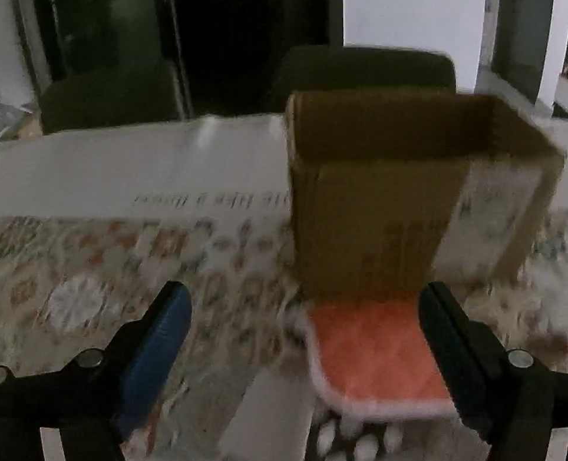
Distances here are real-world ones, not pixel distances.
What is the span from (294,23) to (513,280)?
4.666ft

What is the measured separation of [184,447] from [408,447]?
174 millimetres

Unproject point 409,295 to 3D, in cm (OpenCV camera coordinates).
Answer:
(12.2, 6.5, 33.6)

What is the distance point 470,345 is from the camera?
8.2 centimetres

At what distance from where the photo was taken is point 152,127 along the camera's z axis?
0.679 metres

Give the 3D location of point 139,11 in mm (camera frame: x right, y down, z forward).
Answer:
(-675, -969, 1330)

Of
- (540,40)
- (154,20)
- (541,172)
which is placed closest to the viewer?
(541,172)

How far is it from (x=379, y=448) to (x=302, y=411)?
0.071 metres

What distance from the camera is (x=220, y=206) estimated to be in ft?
1.549

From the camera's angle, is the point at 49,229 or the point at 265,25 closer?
the point at 49,229

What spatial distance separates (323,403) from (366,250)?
13.0 centimetres

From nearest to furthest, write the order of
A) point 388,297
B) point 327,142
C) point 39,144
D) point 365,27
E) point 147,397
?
point 147,397 < point 388,297 < point 327,142 < point 39,144 < point 365,27

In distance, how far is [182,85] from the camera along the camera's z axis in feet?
5.177

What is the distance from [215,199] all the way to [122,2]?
1.446 metres

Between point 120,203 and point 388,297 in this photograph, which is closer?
point 388,297

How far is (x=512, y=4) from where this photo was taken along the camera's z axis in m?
2.423

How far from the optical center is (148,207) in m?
0.483

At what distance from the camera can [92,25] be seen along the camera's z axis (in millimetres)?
1377

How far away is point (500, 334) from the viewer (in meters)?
0.291

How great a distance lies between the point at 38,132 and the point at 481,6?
85.30 inches

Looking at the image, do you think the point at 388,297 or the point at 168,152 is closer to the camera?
the point at 388,297

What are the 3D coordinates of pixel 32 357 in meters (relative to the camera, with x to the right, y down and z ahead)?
(-0.270, 0.144, 0.304)

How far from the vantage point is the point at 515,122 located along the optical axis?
0.304 metres
